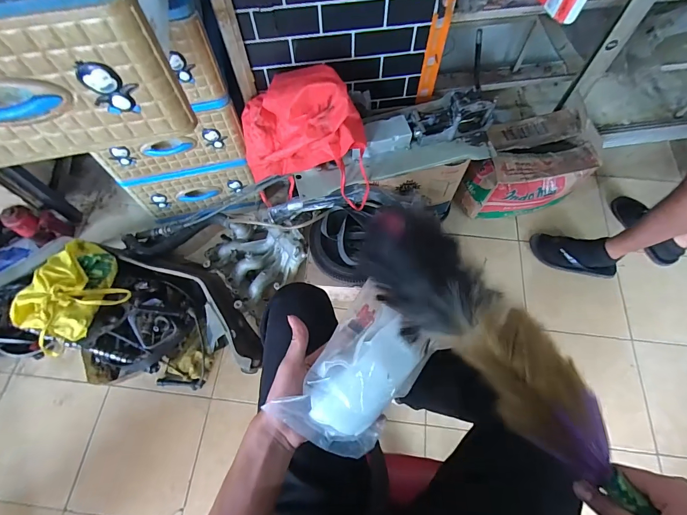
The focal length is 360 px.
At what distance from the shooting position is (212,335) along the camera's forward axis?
0.98 metres

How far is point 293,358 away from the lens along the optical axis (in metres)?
0.39

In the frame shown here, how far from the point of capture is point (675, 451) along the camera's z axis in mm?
906

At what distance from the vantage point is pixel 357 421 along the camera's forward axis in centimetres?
36.9

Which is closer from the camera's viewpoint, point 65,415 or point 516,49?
point 65,415

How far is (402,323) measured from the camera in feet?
1.30

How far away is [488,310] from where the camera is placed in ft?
1.19

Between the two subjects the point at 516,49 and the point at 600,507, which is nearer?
the point at 600,507

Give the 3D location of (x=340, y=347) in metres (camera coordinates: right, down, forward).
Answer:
(-0.004, 0.100, 0.395)

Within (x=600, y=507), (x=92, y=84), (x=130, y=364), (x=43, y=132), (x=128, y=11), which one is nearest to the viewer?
(x=600, y=507)

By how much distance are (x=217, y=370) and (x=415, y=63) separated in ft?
3.25

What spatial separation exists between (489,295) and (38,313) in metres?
1.05

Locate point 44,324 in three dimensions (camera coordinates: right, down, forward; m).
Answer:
(-0.742, 0.167, 0.886)

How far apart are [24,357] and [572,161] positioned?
1.66 metres

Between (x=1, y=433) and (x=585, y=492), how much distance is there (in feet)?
4.32

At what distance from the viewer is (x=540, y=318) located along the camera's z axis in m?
1.06

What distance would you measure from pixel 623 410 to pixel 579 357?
0.16 m

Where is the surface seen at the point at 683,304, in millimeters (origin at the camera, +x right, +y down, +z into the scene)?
(1002, 138, 1050)

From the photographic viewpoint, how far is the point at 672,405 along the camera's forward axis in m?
0.95

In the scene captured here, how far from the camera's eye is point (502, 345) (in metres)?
0.35

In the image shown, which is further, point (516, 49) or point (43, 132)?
point (516, 49)

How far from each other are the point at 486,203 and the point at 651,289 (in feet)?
1.84

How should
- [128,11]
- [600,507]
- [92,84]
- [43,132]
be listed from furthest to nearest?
[43,132] > [92,84] > [128,11] > [600,507]
